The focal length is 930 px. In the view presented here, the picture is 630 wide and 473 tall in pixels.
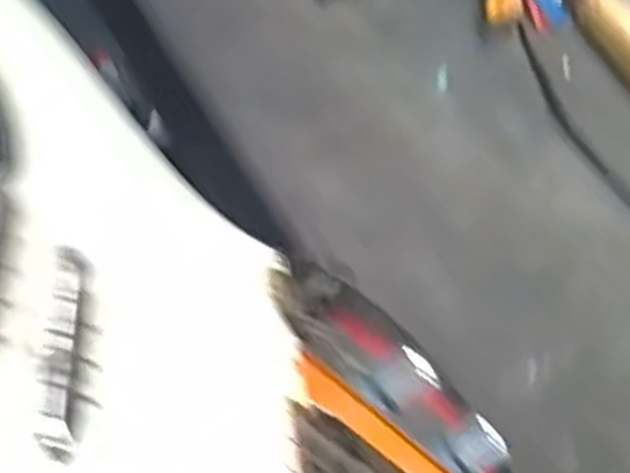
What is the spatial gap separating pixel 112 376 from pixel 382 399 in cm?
18.1

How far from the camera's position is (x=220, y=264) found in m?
0.310

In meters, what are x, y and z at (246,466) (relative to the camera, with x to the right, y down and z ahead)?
(-0.018, 0.059, 0.243)

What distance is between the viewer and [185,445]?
222 millimetres

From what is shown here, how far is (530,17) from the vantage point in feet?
2.488

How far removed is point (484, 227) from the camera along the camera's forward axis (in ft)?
2.049

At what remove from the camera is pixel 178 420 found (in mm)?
226

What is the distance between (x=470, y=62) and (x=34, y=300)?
0.577m

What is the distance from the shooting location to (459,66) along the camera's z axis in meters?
0.718

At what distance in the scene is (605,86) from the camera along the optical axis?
0.727 m

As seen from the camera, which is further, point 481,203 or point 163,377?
point 481,203

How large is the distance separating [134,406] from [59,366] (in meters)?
0.024

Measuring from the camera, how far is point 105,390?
0.667ft

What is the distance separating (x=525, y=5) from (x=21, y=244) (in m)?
0.634

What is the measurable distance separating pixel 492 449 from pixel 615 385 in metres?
0.183

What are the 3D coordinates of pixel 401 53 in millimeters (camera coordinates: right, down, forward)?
(66, -140, 715)

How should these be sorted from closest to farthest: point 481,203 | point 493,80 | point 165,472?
point 165,472, point 481,203, point 493,80

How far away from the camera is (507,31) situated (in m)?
0.739

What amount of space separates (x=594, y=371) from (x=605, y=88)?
10.10 inches

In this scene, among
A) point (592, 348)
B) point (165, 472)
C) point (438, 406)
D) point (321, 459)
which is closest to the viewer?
point (165, 472)

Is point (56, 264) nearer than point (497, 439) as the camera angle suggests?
Yes

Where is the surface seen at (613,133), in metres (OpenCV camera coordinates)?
(0.213, -0.075, 0.695)

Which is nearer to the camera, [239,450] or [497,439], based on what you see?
[239,450]
